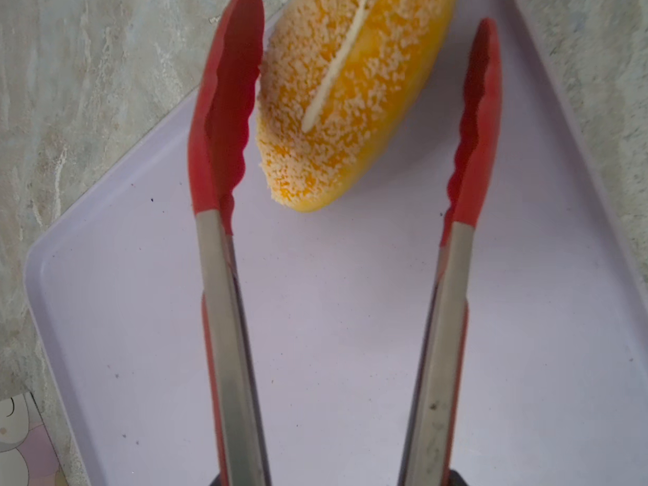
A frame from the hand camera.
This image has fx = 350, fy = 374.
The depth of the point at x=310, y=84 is 0.126 meters.
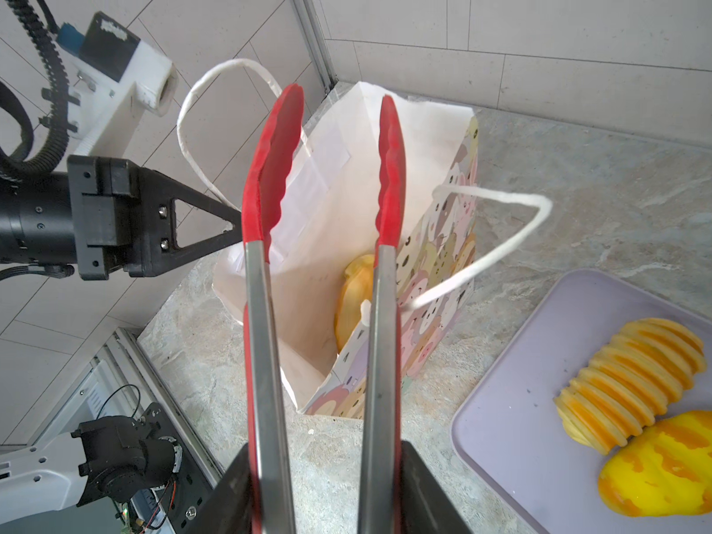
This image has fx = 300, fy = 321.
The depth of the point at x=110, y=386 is 0.529 meters.
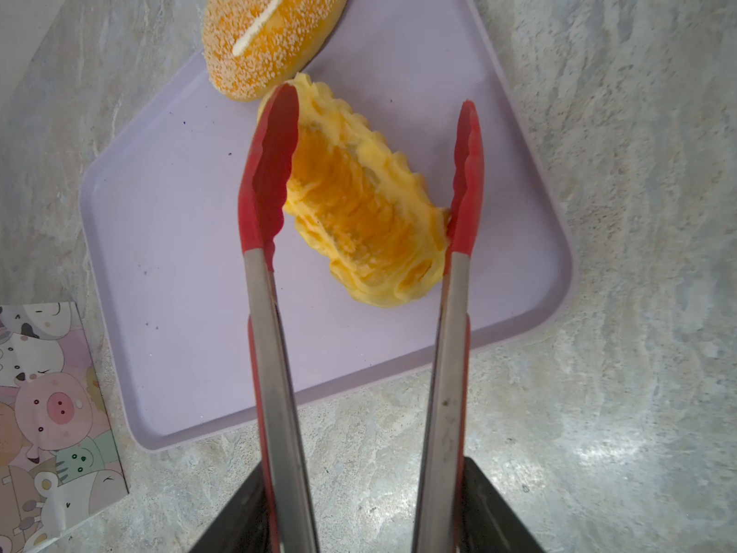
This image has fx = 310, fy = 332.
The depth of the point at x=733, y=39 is 0.143 meters.
